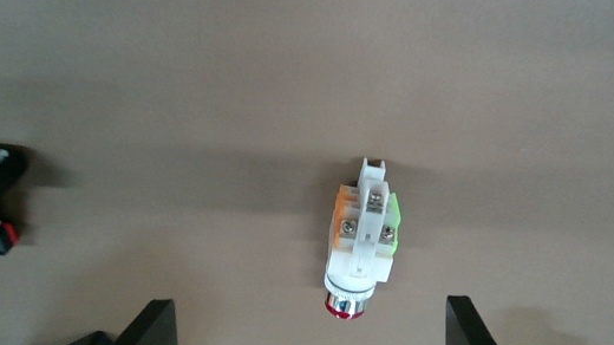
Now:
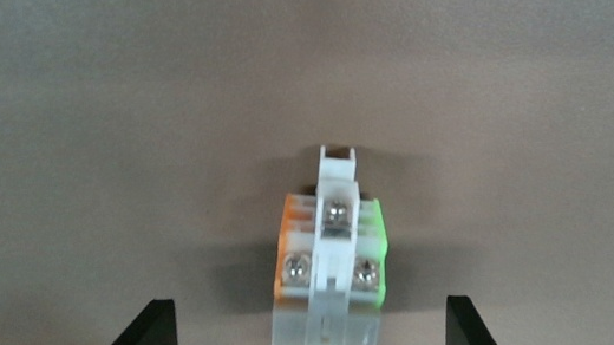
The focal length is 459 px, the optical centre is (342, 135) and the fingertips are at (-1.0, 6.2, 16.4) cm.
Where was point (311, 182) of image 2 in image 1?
[354, 178]
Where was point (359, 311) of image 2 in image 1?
[381, 255]
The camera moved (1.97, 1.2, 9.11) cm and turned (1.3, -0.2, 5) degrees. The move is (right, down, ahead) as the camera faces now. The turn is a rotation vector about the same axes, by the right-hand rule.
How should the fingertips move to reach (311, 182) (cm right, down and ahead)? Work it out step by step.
In image 1: (354, 178)
Lens distortion: small
With the camera's turn undone = (354, 178) rotated by (-1.3, 0.2, -5) degrees = (360, 187)
Parallax in x = 360 - 311 = 49 px
Pixels from centre = 360 - 342 = 18 px
Depth = (focal length * move right - pixels from centre * move ahead) / parallax = (459 * 1.97 - 18 * 9.11) / 49 = (904.23 - 163.98) / 49 = 740.25 / 49 = 15.1 cm
Right of the camera = (x - centre x) * depth / focal length = (311 - 342) * 15.1 / 459 = -1.0 cm
Down from the camera = (y - centre y) * depth / focal length = (182 - 135) * 15.1 / 459 = 1.5 cm
From the fingertips = (right, down, depth) - fingertips = (-1.0, 1.5, 15.1) - (-1.0, 6.2, 16.4) = (0.0, -4.7, -1.3) cm
Between the fingers? no
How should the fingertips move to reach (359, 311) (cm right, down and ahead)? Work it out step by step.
In image 1: (381, 255)
Lens distortion: small
With the camera's turn undone = (381, 255) rotated by (-1.3, 0.2, -5) degrees = (394, 262)
Parallax in y = 262 - 311 = -49 px
Pixels from centre = 262 - 135 = 127 px
Depth = (focal length * move down - pixels from centre * move ahead) / parallax = (459 * 1.2 - 127 * 9.11) / (-49) = (550.8 - 1156.97) / (-49) = -606.17 / (-49) = 12.4 cm
Right of the camera = (x - centre x) * depth / focal length = (359 - 342) * 12.4 / 459 = 0.5 cm
Down from the camera = (y - centre y) * depth / focal length = (311 - 135) * 12.4 / 459 = 4.8 cm
From the fingertips = (right, down, depth) - fingertips = (0.5, 4.8, 12.4) - (-1.0, 6.2, 16.4) = (1.5, -1.4, -4.0) cm
Between the fingers? maybe
